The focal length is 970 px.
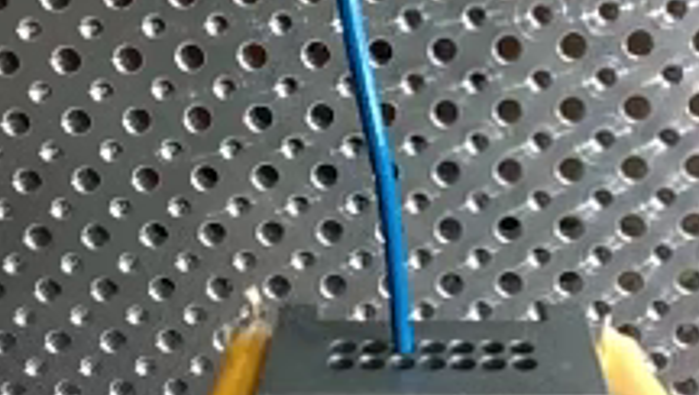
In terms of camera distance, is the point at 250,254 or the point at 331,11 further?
the point at 250,254

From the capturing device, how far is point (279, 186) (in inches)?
12.79

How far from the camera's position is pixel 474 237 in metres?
0.323

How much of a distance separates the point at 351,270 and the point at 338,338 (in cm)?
21.3

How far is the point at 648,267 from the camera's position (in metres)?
0.318

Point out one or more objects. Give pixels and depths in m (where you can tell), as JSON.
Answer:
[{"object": "connector", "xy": [432, 380], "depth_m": 0.110}, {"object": "blue cable", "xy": [364, 85]}]

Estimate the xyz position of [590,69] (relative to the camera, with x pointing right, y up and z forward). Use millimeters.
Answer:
(75, 40, 300)

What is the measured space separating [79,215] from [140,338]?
0.160 ft

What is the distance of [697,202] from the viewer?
0.309 meters

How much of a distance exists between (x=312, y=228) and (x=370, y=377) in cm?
21.8

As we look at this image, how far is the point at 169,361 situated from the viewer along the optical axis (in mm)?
352

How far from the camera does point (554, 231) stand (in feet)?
1.044

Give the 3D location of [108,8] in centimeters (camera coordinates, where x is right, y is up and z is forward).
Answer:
(-7.5, 5.9, 31.2)

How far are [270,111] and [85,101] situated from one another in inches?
2.33

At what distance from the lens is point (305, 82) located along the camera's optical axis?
0.312m

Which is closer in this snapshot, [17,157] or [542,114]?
[542,114]

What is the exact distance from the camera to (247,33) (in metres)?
0.309
